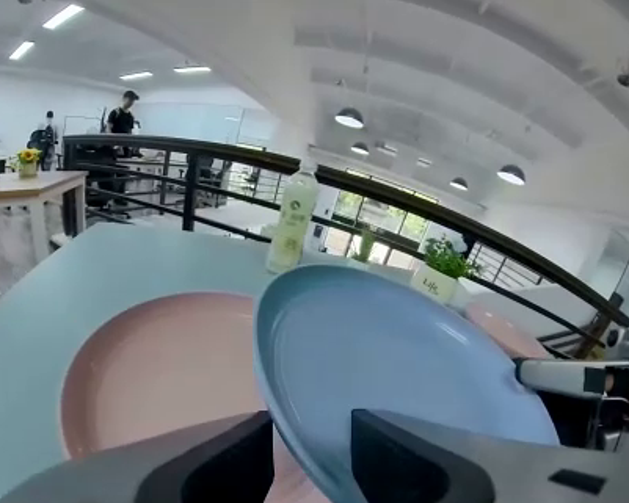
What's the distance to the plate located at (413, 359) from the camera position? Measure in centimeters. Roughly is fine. 16 cm
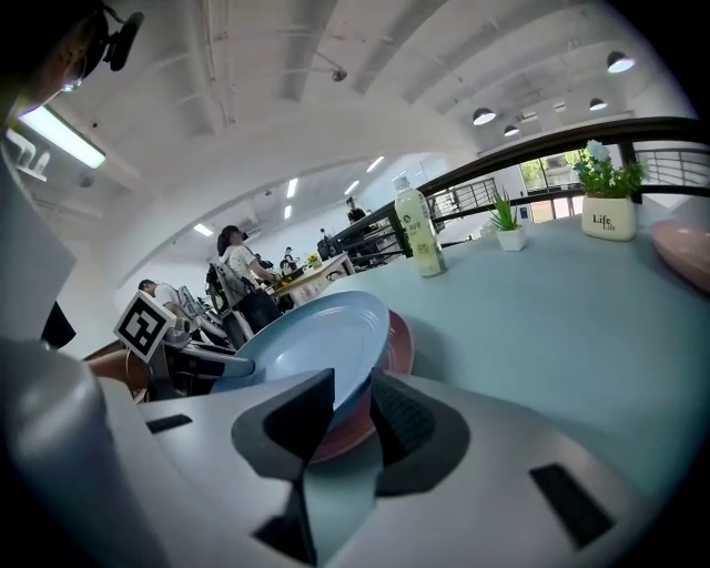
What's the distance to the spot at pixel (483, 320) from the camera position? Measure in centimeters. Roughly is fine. 18 cm
